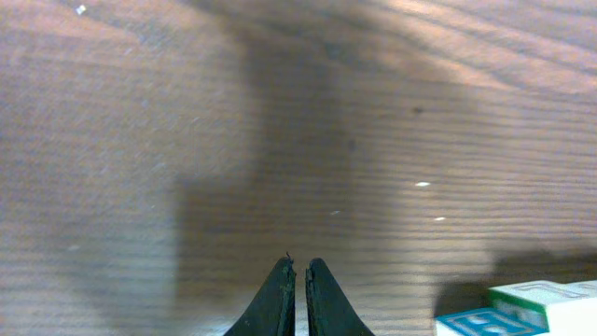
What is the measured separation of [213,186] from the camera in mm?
123

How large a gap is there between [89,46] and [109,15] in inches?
0.62

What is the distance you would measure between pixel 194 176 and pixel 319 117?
5.9cm

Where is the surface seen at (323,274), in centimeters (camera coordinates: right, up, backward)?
(0.6, -2.8, -8.0)

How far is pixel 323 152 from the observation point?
13.3cm

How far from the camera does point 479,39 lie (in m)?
0.158

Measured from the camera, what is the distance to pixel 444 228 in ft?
0.455

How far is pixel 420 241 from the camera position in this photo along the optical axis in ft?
0.445

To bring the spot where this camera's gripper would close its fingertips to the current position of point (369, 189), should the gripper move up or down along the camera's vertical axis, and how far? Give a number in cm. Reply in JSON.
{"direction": "up", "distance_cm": 2.5}

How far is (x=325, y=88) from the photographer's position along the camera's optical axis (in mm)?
138

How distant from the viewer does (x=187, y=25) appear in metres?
0.130

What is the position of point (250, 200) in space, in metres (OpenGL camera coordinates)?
(-0.020, -0.013, -0.125)

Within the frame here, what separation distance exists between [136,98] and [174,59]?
23mm

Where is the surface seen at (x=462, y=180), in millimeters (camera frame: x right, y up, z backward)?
(77, -6, -144)

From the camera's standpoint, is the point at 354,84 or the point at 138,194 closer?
the point at 138,194

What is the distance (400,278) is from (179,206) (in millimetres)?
98

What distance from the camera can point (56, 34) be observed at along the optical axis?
0.393 ft

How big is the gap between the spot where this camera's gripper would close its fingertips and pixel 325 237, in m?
0.035

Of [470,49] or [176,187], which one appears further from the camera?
[470,49]

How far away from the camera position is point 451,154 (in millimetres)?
145

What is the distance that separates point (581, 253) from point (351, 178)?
126mm

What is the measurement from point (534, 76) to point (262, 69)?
14.5 cm

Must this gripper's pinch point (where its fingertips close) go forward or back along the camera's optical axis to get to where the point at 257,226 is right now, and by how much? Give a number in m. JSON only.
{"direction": "forward", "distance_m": 0.028}

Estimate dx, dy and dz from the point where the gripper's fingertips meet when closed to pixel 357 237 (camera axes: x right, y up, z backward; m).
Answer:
(0.026, 0.004, -0.035)
